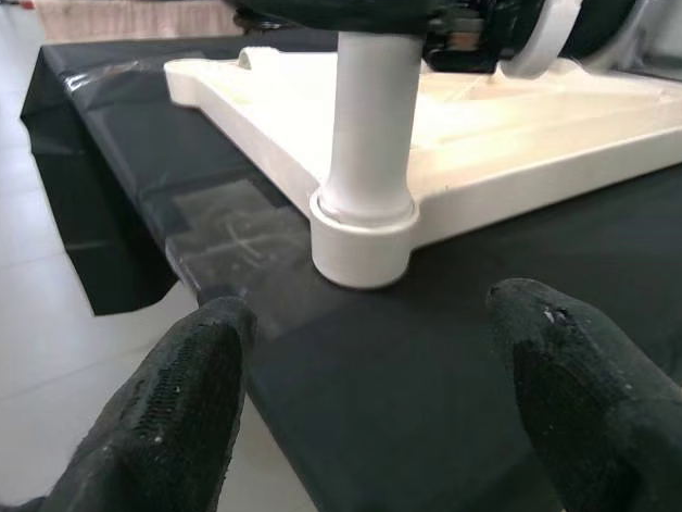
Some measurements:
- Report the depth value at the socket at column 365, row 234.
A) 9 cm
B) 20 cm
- B
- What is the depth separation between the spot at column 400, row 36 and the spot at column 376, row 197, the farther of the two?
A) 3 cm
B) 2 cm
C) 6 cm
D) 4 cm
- D
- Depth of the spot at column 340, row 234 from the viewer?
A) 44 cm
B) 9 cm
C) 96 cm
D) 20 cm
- D
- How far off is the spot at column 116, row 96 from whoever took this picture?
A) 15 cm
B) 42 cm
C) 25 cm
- B
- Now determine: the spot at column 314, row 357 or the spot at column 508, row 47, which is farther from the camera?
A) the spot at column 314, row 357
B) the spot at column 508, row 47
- A
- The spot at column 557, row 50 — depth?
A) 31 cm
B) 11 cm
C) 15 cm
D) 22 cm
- C
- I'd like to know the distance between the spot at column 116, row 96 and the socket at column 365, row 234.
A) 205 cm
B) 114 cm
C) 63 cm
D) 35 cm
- D
